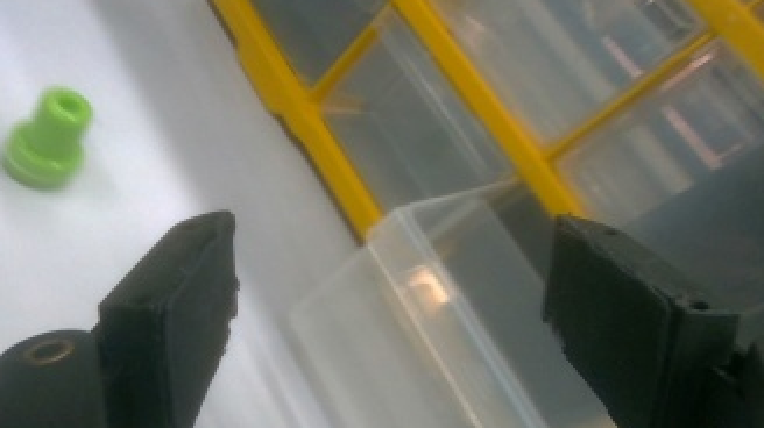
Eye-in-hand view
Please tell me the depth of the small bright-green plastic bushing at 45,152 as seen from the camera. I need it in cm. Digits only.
18.7
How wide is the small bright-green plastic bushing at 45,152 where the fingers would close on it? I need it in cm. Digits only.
2.5
